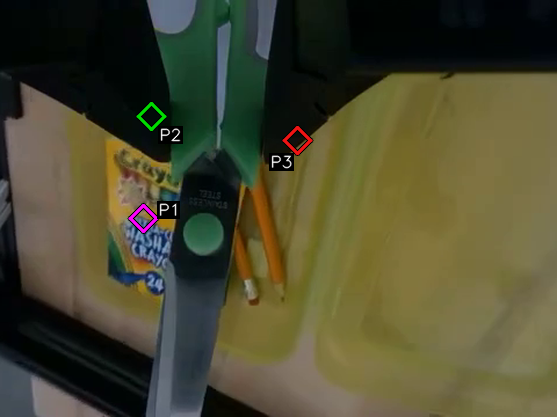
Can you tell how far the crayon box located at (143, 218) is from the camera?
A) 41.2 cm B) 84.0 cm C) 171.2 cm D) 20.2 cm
D
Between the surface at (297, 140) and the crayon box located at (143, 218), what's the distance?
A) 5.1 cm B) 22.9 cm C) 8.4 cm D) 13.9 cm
D
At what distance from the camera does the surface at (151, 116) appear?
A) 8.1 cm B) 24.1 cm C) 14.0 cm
A
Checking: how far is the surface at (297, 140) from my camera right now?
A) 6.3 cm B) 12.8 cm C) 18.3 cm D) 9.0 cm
D
